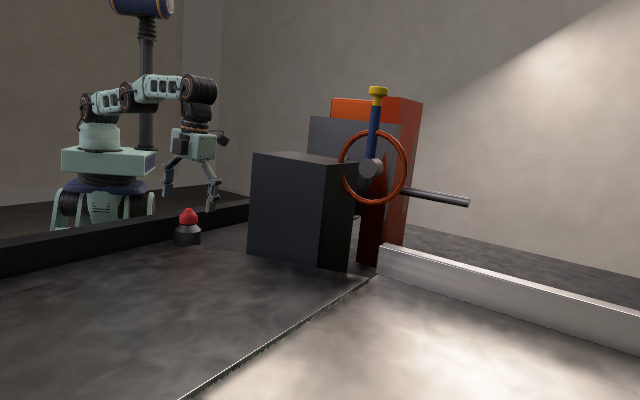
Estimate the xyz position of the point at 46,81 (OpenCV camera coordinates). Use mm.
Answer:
(-3356, -1454, 4843)

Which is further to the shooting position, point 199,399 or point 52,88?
point 52,88

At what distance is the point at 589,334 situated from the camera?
1.928ft

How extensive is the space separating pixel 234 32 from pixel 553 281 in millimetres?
5462

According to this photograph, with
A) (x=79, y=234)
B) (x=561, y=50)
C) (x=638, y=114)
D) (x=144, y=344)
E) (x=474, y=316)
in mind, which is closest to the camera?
(x=144, y=344)

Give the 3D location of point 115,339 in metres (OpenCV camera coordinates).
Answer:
(-0.259, 0.176, 0.499)

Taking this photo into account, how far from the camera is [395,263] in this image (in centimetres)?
74.5

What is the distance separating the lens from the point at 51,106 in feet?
16.21

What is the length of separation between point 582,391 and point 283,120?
498.1 centimetres

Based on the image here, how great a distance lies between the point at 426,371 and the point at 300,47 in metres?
4.95

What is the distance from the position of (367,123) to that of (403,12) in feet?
12.48

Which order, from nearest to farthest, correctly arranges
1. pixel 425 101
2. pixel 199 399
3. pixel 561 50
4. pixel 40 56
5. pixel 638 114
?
1. pixel 199 399
2. pixel 638 114
3. pixel 561 50
4. pixel 425 101
5. pixel 40 56

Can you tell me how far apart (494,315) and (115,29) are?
621.2 cm

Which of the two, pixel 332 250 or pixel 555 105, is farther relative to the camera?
pixel 555 105

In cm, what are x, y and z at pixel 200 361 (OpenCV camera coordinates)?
(-13.5, 18.3, 44.6)

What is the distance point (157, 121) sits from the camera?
20.386ft

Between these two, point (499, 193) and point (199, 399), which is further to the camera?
point (499, 193)

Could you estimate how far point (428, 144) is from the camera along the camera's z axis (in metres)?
4.21

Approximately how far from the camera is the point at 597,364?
0.53 metres

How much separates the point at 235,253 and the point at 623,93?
12.309ft

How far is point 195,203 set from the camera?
501.0cm

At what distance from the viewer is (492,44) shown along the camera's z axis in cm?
376.9

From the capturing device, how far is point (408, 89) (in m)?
4.26
